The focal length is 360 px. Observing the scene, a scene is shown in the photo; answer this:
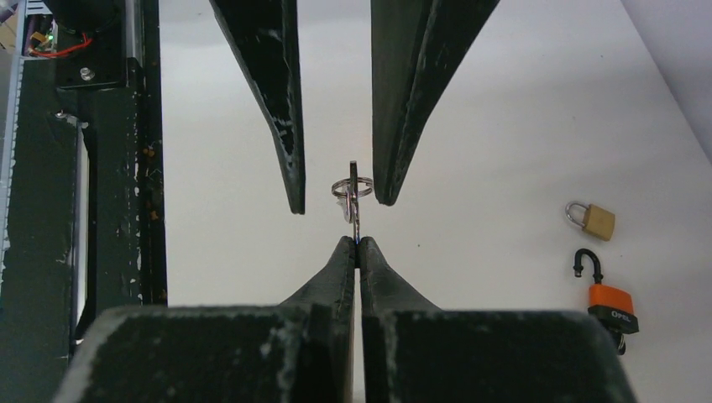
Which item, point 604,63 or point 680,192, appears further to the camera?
point 604,63

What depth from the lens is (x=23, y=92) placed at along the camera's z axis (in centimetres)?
39.8

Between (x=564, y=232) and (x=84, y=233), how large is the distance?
52.6 centimetres

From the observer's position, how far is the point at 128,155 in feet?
1.289

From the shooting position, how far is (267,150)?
41.8cm

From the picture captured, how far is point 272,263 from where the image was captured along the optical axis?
1.232 feet

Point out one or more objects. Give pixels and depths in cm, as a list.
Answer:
- brass padlock [592, 221]: 42.6 cm
- small silver key [355, 204]: 13.7 cm

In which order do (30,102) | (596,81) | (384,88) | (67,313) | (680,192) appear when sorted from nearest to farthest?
(384,88), (67,313), (30,102), (680,192), (596,81)

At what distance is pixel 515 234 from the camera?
0.420 m

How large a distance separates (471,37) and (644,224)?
1.606 ft

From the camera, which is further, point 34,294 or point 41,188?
point 41,188

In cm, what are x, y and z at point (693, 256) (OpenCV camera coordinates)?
(41.2, 6.7, 44.0)

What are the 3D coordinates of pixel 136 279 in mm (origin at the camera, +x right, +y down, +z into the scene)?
(-218, 76, 351)

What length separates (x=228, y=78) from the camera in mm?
444

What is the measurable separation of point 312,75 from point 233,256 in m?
0.246

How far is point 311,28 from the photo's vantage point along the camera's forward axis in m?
0.486

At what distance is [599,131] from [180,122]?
1.769 feet

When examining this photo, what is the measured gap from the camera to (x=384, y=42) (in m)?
0.115
